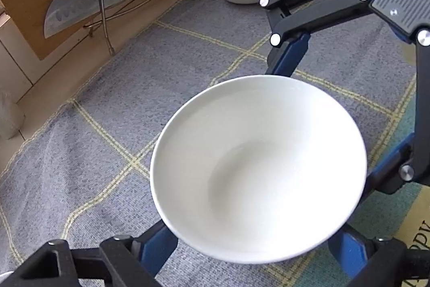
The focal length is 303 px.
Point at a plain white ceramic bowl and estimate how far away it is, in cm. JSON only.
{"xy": [258, 169], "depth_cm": 17.9}
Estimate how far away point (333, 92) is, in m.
0.25
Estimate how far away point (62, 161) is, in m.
0.25
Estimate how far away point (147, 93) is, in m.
0.29
